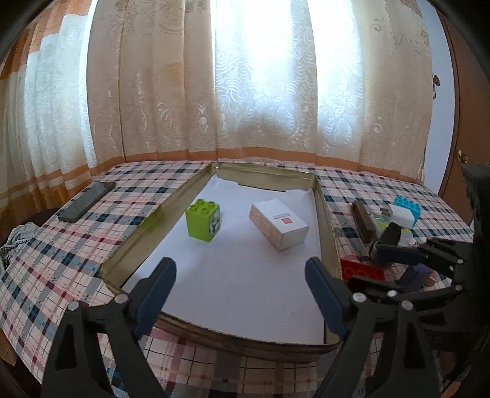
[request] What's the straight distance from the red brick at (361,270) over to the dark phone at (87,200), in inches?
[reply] 19.2 in
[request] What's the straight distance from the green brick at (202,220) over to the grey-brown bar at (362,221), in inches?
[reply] 9.1 in
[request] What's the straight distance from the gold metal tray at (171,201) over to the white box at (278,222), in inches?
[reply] 5.5 in
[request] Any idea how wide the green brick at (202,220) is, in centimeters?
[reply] 4.3 cm
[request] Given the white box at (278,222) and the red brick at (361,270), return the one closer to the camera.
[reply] the red brick
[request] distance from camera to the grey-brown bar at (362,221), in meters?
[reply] 0.241 m
